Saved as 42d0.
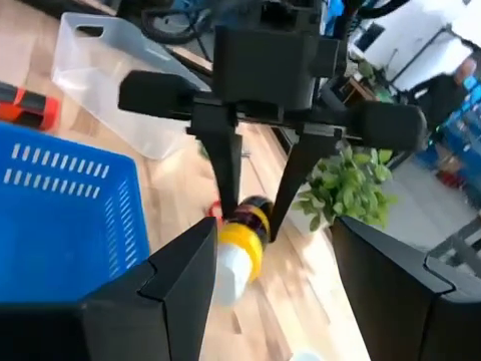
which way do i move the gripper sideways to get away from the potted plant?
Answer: Left.
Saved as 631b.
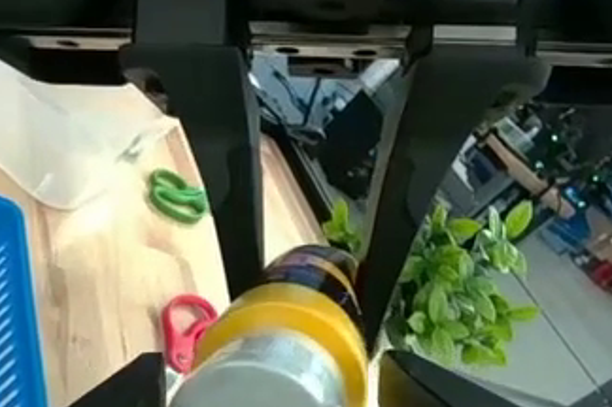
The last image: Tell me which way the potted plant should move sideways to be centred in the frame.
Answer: Left.
